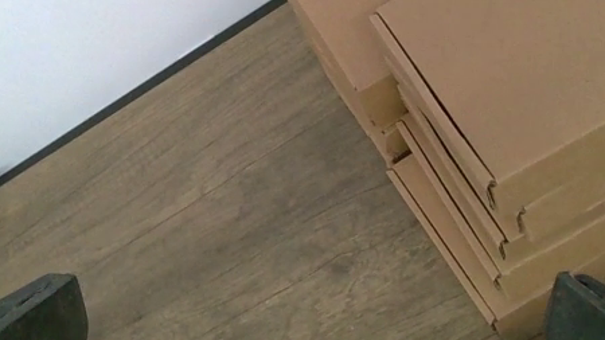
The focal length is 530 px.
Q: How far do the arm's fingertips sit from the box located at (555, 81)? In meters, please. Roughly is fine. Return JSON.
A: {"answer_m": 0.20}
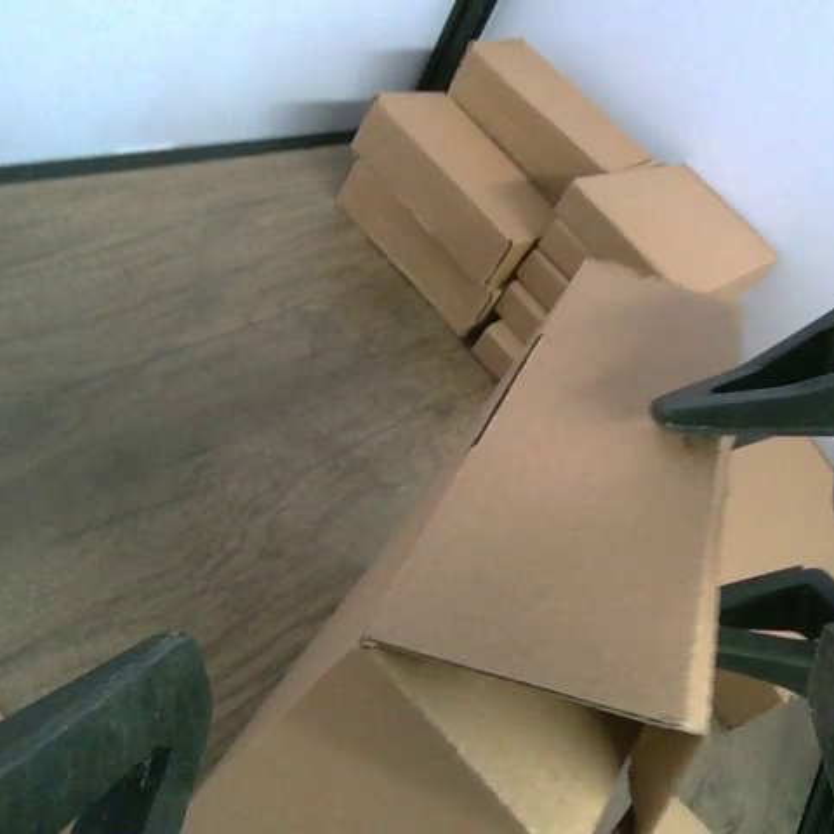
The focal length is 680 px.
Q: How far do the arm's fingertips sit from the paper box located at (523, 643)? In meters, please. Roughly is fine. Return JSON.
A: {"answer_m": 0.04}
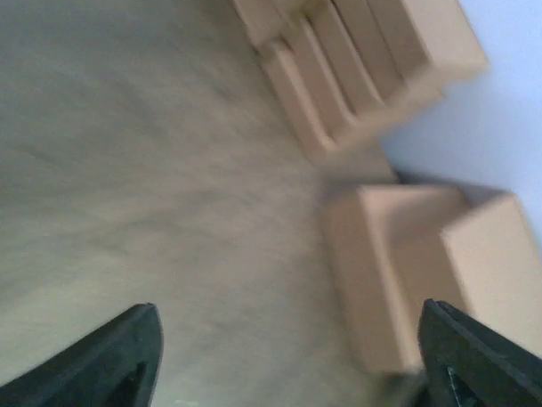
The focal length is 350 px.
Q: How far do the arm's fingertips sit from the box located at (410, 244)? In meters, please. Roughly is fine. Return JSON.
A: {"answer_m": 0.28}
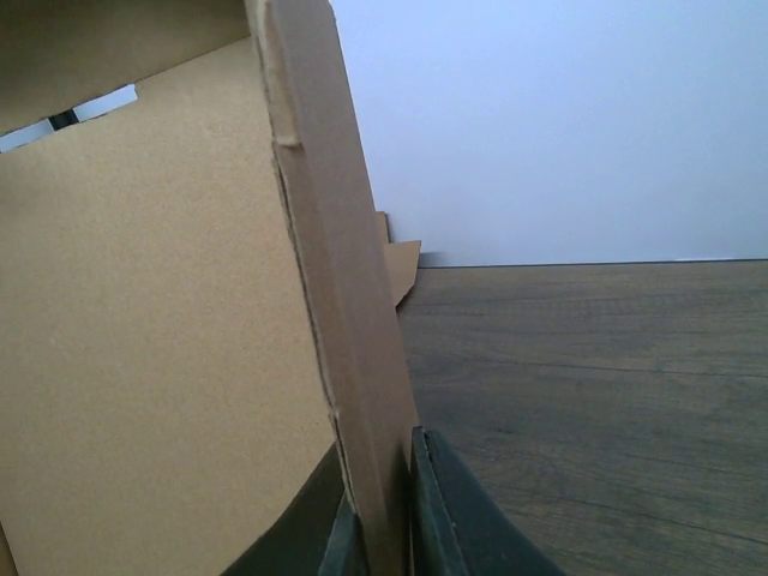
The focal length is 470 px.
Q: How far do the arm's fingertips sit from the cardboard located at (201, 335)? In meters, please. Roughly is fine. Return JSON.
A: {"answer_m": 0.08}
